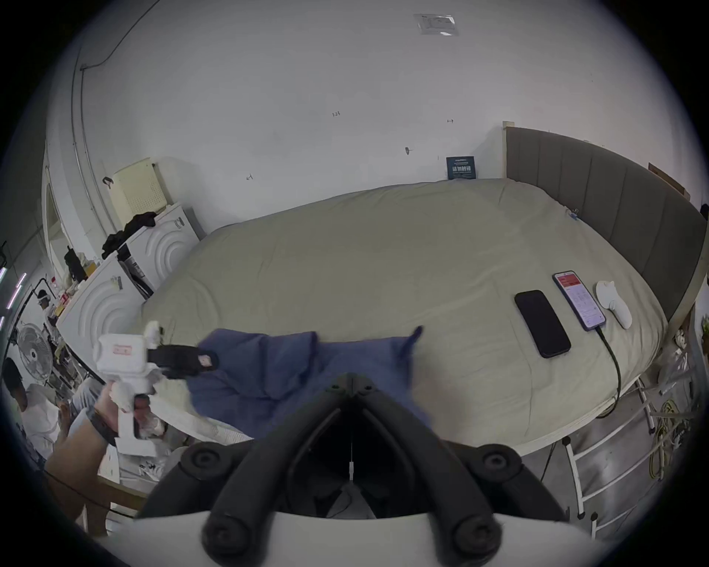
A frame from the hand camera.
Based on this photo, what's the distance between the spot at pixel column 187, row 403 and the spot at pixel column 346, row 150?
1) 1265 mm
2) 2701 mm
1

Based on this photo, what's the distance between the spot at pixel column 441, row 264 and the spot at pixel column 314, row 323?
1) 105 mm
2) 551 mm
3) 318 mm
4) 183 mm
3

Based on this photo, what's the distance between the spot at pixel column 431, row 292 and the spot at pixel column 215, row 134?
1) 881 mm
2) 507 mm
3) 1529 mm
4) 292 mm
3

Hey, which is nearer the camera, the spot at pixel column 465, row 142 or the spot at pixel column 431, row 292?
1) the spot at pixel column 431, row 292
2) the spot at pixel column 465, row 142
1

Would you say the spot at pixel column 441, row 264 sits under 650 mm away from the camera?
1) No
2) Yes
2

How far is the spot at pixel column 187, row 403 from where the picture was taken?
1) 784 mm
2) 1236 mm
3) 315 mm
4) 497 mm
3

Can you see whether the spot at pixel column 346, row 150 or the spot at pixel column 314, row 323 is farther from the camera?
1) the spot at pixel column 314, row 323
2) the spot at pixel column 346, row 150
2

